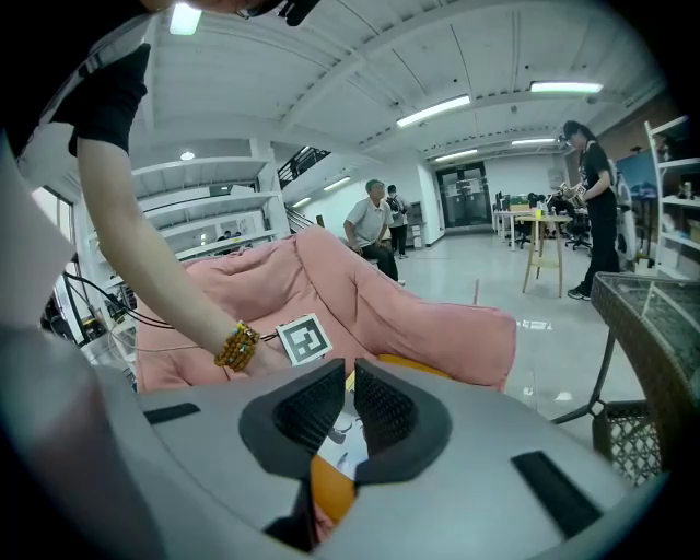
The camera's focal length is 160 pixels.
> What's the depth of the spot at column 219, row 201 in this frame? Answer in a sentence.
From the viewpoint of this photo, the spot at column 219, row 201 is 4.2 ft away.
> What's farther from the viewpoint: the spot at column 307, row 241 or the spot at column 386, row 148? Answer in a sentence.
Between the spot at column 307, row 241 and the spot at column 386, row 148, the more distant from the lens is the spot at column 386, row 148.
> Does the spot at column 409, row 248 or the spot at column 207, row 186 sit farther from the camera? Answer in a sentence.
When the spot at column 409, row 248 and the spot at column 207, row 186 are compared by camera distance, the farther is the spot at column 409, row 248.
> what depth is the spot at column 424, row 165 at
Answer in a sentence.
By my estimate, the spot at column 424, row 165 is 13.9 ft from the camera.
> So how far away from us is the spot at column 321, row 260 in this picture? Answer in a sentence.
Measured from the camera, the spot at column 321, row 260 is 1.8 ft away.
